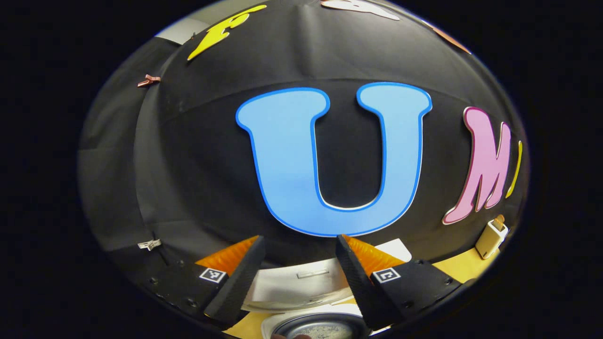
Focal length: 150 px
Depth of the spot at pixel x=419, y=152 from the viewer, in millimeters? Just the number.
192
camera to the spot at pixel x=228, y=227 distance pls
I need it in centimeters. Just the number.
37.1
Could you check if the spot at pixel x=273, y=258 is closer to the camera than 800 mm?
Yes
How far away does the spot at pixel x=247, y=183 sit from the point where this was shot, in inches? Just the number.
11.7
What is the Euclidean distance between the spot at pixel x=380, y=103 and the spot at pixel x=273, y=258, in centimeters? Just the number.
50.8
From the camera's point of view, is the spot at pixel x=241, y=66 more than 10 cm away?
Yes
